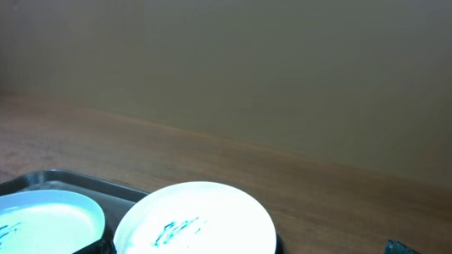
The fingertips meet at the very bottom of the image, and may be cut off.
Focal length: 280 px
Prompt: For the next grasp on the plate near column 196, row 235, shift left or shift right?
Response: left

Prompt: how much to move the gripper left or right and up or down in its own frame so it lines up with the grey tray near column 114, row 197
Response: left 20.1 centimetres; down 16.0 centimetres

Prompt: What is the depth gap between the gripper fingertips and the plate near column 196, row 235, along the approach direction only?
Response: about 19.1 centimetres

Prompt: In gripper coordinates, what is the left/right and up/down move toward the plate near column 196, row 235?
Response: left 6.6 centimetres; down 16.3 centimetres

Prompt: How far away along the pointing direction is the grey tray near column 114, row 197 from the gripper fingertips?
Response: about 26.7 centimetres

